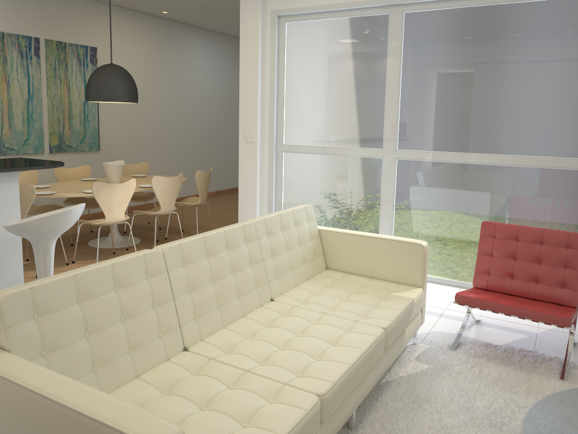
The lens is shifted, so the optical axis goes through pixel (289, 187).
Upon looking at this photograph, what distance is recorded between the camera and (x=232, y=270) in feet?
9.19

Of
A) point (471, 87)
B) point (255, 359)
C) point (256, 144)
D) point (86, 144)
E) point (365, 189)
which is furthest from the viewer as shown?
point (86, 144)

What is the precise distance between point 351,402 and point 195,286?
93cm

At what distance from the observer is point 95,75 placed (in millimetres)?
5734

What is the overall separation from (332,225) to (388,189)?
755mm

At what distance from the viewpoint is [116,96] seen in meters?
5.72

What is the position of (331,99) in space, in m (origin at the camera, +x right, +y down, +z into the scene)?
(0.44, -0.91, 5.22)

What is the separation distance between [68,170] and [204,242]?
447 centimetres

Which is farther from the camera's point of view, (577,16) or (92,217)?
(92,217)

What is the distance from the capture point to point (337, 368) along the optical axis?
224 centimetres

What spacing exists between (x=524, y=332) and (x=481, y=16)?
268 cm

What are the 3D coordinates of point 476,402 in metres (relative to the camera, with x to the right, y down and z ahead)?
(1.04, 1.19, 2.79)

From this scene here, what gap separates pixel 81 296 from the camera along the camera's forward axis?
198cm

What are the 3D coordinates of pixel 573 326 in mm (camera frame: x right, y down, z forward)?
(1782, 870, 3132)

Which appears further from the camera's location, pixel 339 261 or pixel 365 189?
pixel 365 189

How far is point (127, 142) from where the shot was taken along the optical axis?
7.96 m

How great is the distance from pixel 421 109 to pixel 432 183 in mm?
708

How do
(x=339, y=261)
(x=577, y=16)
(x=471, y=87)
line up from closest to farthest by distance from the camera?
(x=339, y=261) → (x=577, y=16) → (x=471, y=87)

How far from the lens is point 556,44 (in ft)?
13.6

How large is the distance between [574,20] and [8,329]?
445cm

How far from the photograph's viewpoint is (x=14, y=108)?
629 cm

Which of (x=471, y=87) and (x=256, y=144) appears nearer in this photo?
(x=471, y=87)

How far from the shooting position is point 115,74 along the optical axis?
5.74 m
